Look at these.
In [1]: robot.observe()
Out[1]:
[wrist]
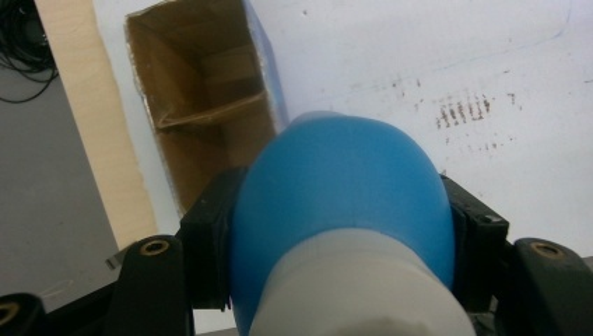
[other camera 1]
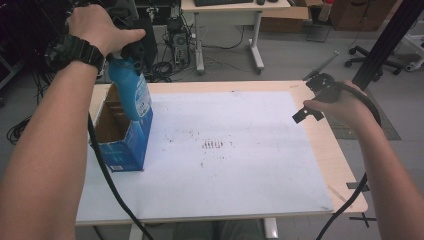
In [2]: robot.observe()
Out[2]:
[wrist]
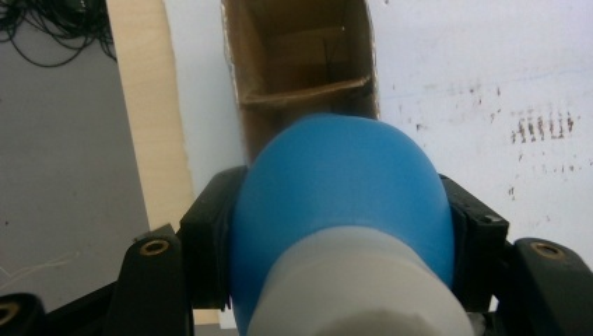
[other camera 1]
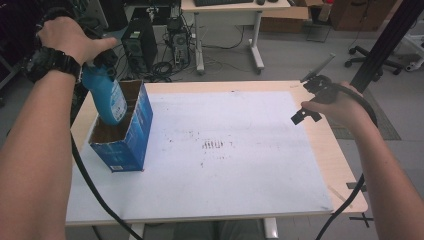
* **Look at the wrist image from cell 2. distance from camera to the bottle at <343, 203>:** 3 inches
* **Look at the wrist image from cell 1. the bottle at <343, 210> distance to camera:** 3 inches
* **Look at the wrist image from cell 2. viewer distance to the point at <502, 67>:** 14 inches
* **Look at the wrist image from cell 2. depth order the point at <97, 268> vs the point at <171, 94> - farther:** The point at <97, 268>
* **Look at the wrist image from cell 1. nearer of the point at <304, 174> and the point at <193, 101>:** The point at <304, 174>
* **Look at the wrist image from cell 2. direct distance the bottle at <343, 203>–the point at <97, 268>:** 55 inches
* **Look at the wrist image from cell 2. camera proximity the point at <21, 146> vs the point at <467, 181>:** The point at <467, 181>
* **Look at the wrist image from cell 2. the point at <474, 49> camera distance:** 14 inches
